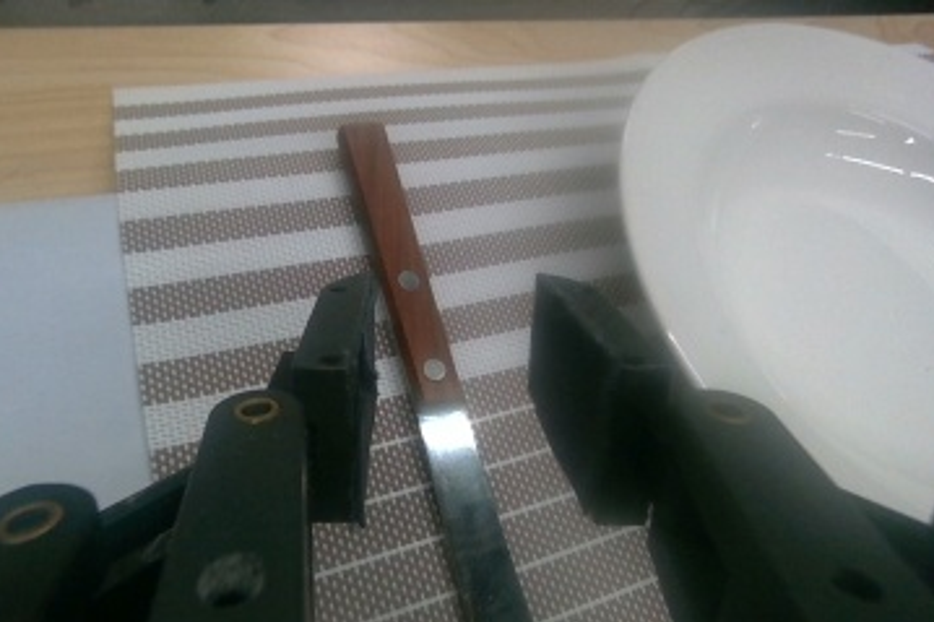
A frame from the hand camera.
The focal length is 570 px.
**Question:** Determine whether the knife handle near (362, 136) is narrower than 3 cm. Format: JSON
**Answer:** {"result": true}

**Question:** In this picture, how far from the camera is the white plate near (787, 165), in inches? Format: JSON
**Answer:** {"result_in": 8.2}

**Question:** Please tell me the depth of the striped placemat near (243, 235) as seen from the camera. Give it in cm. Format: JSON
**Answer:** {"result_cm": 16.8}

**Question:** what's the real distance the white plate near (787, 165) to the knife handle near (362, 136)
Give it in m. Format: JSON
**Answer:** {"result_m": 0.158}

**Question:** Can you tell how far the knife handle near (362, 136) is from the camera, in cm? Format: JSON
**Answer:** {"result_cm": 18.5}

